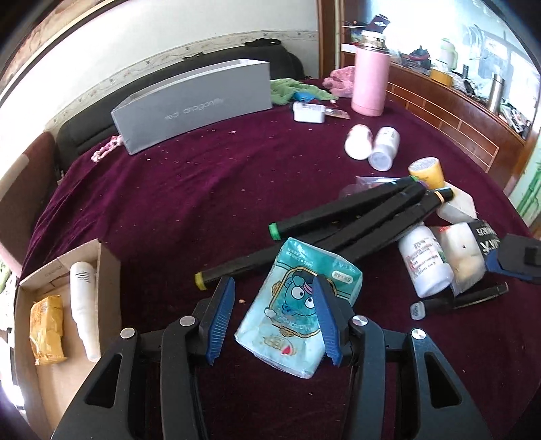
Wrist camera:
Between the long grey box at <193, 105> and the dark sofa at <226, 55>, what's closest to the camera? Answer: That's the long grey box.
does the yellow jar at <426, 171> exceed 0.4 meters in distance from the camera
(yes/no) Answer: No
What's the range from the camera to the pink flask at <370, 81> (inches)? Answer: Around 10.7 inches.
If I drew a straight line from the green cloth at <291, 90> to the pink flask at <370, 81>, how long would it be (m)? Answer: It comes to 0.169 meters.
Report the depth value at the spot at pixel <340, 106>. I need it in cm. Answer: Estimated at 35.2 centimeters.
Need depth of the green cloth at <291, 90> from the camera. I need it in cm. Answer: Roughly 36.7 centimeters.
